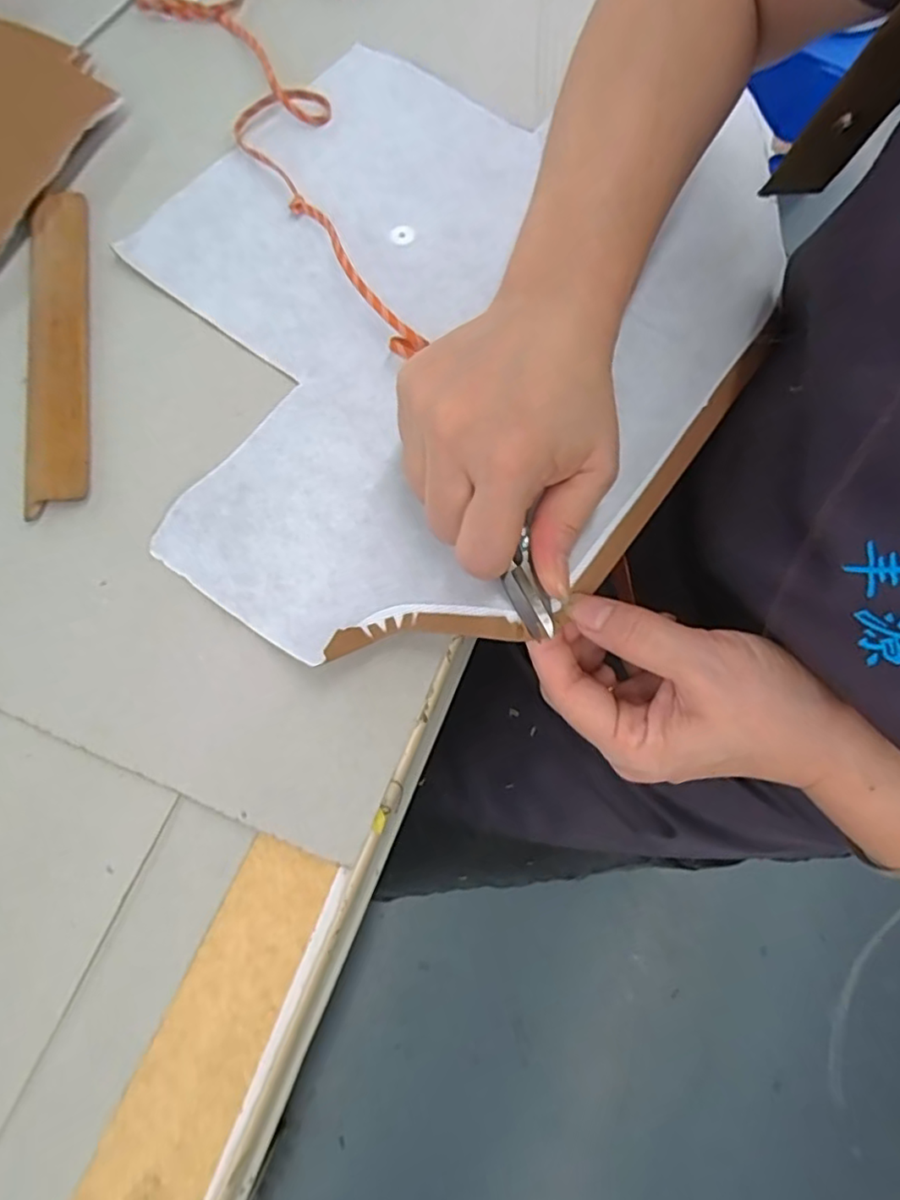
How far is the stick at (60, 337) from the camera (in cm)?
30.4
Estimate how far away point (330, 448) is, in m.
0.291
